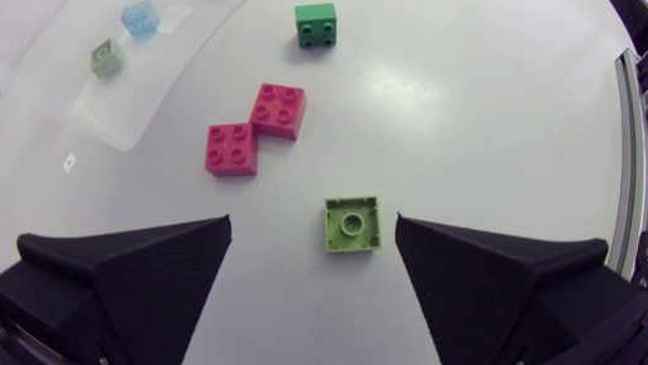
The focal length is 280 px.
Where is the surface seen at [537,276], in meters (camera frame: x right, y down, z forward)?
(0.040, 0.019, 0.040)

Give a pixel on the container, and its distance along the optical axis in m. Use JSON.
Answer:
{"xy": [174, 59], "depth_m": 0.220}

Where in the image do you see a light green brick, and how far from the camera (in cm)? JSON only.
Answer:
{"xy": [108, 59], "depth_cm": 20.4}

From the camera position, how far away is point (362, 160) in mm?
193

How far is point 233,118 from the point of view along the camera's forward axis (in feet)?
0.67

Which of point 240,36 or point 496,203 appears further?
point 240,36

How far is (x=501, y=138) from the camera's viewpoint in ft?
0.64

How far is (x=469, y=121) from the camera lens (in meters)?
0.20

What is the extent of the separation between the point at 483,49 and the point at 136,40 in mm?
357

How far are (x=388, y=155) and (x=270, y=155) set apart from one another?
0.08 metres

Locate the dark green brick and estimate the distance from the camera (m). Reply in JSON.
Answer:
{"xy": [317, 25], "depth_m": 0.193}

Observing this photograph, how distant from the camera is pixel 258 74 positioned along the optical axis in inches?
8.35

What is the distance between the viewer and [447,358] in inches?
2.71

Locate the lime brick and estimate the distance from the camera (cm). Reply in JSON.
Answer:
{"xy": [353, 221], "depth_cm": 16.9}

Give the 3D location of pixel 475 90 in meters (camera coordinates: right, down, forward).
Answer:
(0.128, -0.073, 0.204)

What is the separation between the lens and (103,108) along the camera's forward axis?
21.1cm

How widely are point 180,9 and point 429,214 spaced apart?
31.3cm

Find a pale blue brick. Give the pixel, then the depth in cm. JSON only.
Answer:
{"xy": [139, 18], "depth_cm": 20.8}

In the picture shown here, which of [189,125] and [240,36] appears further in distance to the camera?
[240,36]

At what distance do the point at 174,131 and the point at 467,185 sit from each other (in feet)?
0.74

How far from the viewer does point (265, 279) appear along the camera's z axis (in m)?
0.17

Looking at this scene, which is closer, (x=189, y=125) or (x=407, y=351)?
(x=407, y=351)
